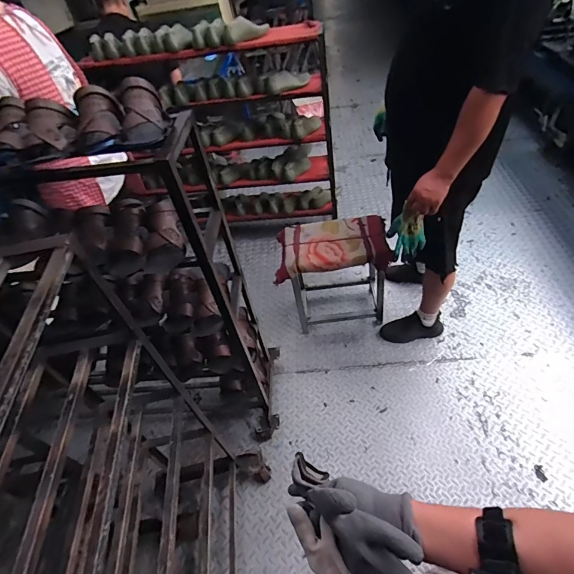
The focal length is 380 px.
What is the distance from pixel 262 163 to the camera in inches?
83.88

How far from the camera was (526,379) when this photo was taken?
1569mm

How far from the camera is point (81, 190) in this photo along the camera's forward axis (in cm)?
152.2

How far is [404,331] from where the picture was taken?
175.7 centimetres

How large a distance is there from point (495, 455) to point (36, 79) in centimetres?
206.3

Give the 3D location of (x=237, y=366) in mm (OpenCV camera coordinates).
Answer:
(-168, 279, 1331)

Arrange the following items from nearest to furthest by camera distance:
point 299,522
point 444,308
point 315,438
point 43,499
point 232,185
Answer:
point 299,522
point 43,499
point 315,438
point 444,308
point 232,185

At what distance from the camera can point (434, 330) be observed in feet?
5.759

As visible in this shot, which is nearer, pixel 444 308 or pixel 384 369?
pixel 384 369

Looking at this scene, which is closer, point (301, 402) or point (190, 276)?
point (190, 276)

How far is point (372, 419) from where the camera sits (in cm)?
152.2

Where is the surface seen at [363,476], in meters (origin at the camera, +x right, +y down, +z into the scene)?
(0.288, 0.710, 1.392)

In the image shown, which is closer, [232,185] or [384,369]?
[384,369]

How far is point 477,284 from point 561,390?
0.643 meters

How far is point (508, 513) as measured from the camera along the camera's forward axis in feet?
1.300

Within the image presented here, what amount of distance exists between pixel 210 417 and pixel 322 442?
0.472 metres

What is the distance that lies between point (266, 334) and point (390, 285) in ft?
2.319

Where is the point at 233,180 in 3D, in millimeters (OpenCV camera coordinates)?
(-291, -594, 2172)

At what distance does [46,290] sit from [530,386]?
5.722 feet

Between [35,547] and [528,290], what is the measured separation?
2.111m

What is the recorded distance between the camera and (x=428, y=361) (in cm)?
168.0

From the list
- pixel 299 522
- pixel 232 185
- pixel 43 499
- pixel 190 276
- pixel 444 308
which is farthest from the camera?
pixel 232 185

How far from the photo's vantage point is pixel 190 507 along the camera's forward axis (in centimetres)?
130.9
